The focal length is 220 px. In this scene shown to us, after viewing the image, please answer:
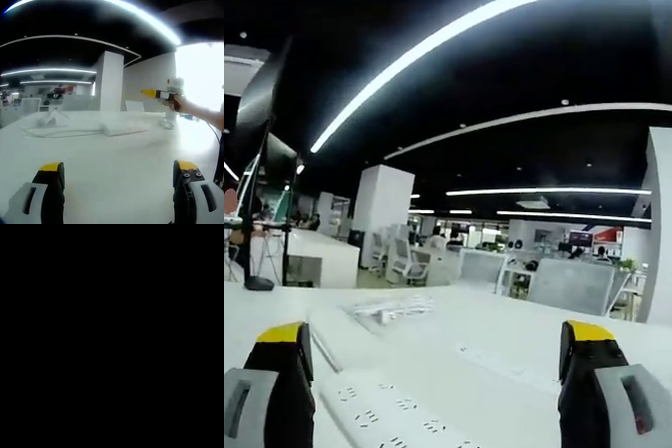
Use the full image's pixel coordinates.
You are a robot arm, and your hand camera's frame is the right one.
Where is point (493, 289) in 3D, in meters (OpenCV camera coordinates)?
(0.404, 0.577, 1.831)

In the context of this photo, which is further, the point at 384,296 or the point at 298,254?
the point at 298,254

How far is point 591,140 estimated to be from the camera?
94.98 inches

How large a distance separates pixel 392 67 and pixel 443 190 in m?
3.455

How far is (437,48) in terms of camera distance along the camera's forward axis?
5.428 feet

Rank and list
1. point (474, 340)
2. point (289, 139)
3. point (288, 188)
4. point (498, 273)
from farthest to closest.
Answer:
point (289, 139), point (498, 273), point (288, 188), point (474, 340)

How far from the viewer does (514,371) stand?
0.305m

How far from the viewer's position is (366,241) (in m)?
4.095

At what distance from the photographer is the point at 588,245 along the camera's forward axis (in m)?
3.513

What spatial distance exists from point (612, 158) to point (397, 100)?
130.06 inches

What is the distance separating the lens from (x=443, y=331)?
47.0cm

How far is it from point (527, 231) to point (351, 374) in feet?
14.635

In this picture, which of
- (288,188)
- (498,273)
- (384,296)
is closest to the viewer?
(384,296)

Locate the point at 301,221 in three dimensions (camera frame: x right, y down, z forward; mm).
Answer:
(-3244, -71, 4064)

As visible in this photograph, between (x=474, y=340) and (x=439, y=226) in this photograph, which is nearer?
(x=474, y=340)

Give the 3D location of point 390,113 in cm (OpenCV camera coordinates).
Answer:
(-84.6, -167.1, 290.1)

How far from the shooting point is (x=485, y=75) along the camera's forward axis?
192.7 centimetres

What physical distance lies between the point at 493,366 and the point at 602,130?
9.967 feet

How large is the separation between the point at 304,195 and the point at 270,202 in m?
3.755

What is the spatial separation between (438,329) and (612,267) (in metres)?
0.838

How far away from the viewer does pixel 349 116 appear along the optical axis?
2.775 metres

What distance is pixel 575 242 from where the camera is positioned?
3689mm
